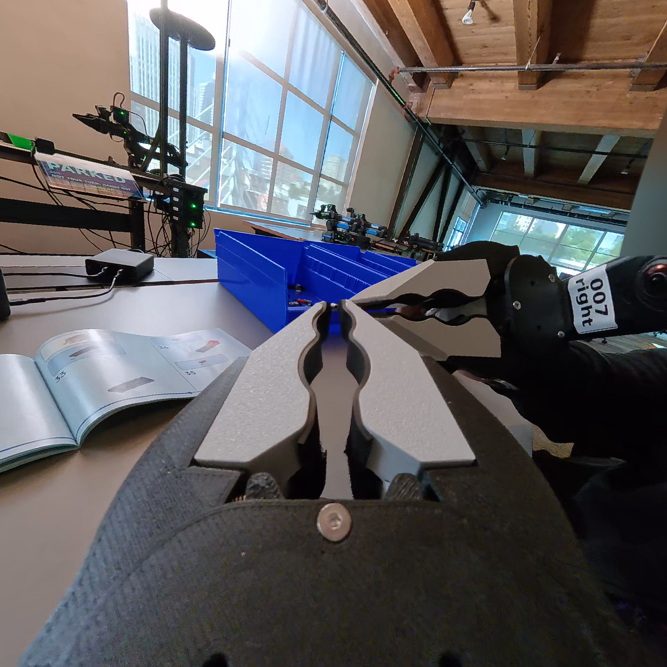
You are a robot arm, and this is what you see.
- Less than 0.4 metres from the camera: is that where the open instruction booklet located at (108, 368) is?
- yes
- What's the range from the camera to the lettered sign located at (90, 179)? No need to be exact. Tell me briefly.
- Looks like 1.1 metres.
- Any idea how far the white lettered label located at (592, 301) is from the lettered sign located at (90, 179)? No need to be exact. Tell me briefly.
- I get 1.6 metres.
